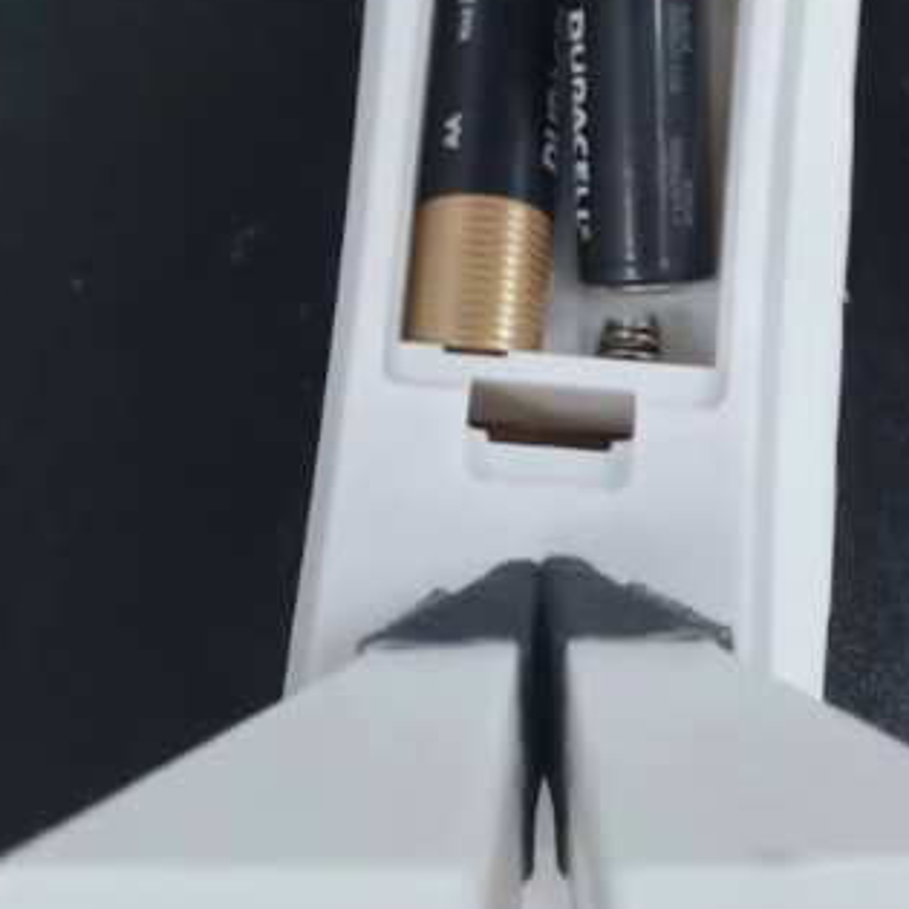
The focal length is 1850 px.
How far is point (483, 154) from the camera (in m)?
0.197
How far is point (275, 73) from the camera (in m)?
0.226
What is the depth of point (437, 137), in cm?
19.9
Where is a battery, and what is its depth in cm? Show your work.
Pixel: (492, 102)
Opposite edges: (426, 112), (558, 122)
Span in the image = √((558 - 426)² + (122 - 112)²) = 132 px
True span ≈ 1.4 cm
Distance from the camera = focal length × true span / span in the image = 1850 × 1.4 / 132 = 19.6 cm
